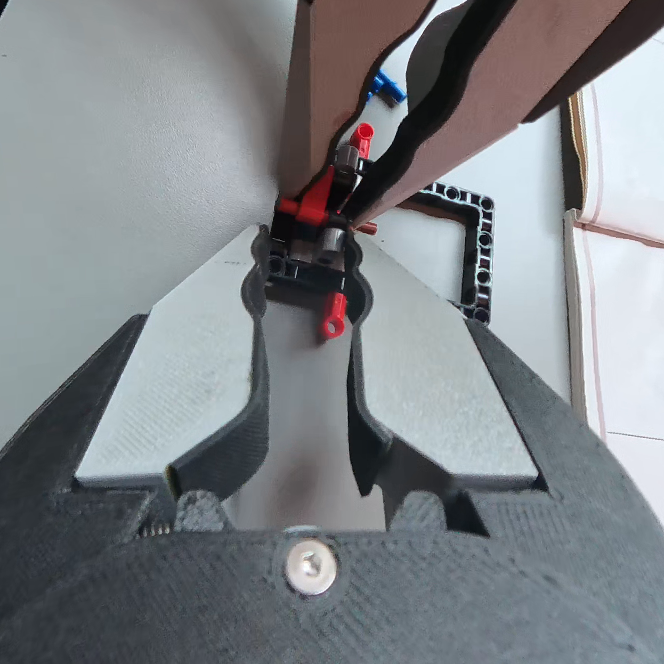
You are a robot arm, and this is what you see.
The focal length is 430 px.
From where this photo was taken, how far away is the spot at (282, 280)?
around 6 inches
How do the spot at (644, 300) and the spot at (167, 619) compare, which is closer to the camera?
the spot at (167, 619)
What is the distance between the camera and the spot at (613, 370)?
around 7 inches
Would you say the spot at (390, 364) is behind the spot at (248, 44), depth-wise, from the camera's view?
no
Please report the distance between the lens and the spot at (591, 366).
around 7 inches
